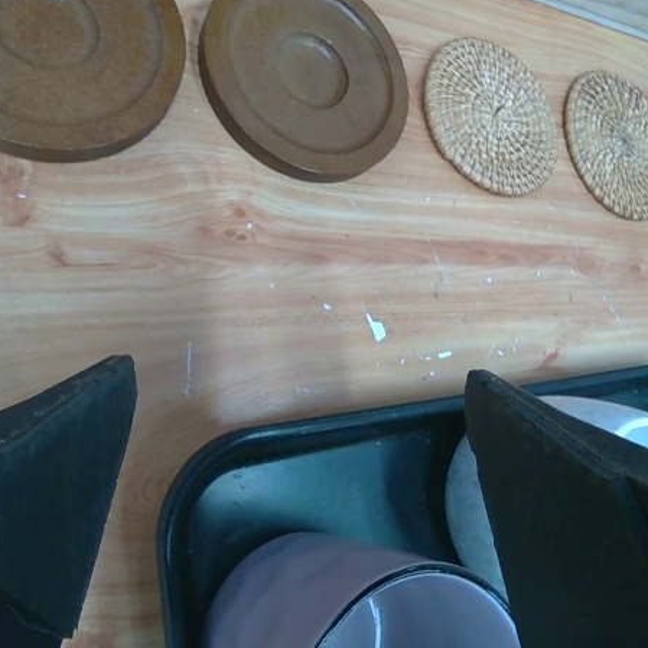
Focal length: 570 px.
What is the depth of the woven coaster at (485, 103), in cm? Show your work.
True size ≈ 9.7 cm
Edge pixels: (433, 59), (548, 175)
Size in pixels = √((548 - 433)² + (175 - 59)²) = 163 px
Distance from the camera = focal length × true size / size in pixels = 570 × 9.7 / 163 = 33.9 cm
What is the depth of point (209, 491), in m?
0.22
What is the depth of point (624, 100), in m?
0.39
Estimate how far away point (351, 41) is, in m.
0.28
